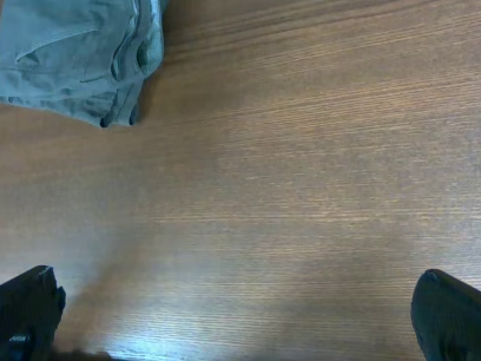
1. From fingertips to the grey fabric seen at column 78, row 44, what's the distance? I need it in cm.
That's about 41.5 centimeters.
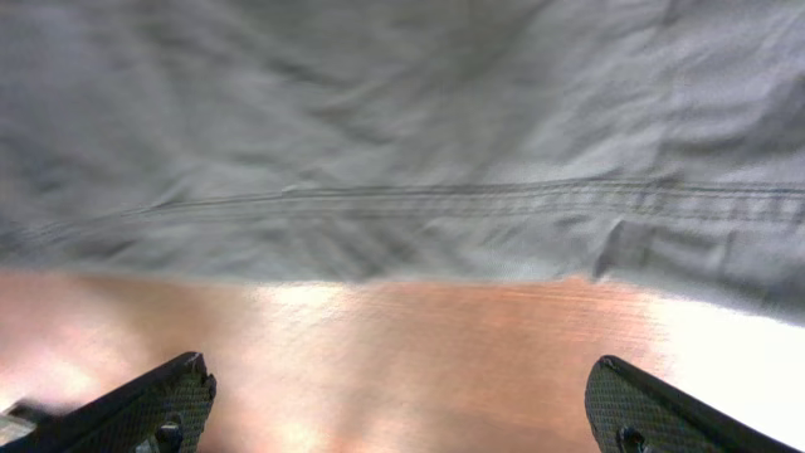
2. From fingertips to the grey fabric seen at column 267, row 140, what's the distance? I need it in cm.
That's about 13.4 centimeters.
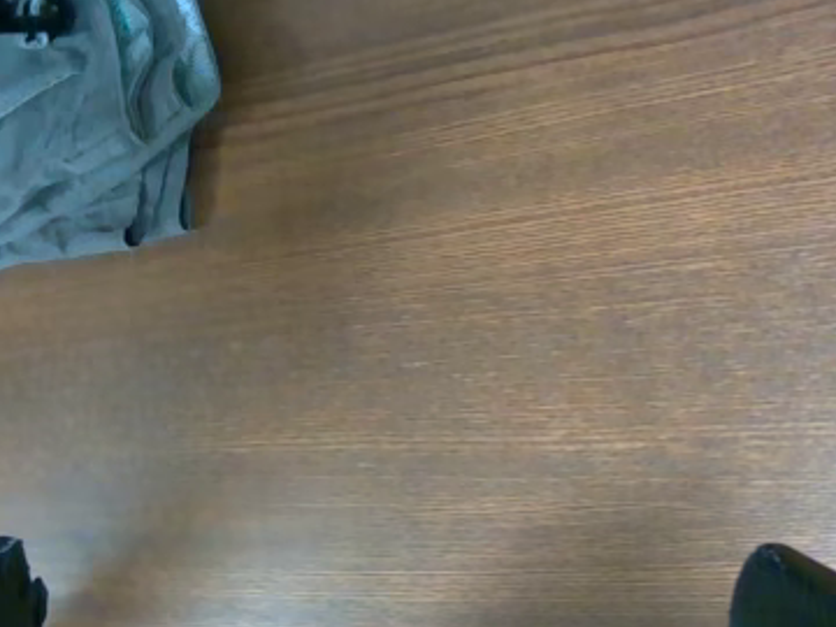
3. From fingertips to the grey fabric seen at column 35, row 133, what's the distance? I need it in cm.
That's about 43.1 centimeters.
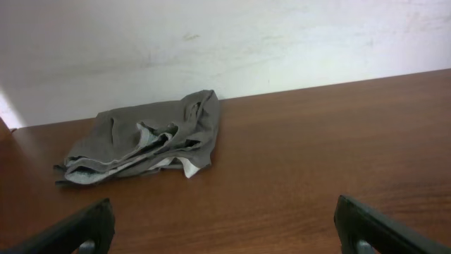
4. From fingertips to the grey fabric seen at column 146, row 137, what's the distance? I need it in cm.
That's about 33.0 centimeters.
